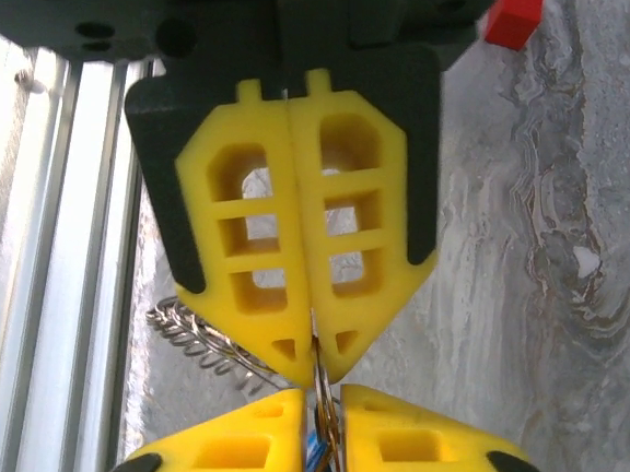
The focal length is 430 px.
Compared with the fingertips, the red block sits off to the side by 0.141 m to the right.
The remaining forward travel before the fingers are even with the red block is 0.276 m.
